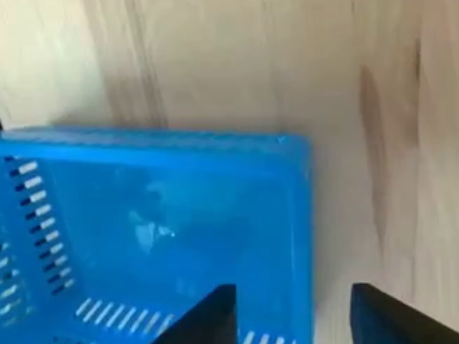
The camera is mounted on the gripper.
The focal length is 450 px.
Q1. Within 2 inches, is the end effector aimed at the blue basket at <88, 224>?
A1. No

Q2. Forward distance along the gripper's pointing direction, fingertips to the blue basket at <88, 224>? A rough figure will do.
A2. 4 inches

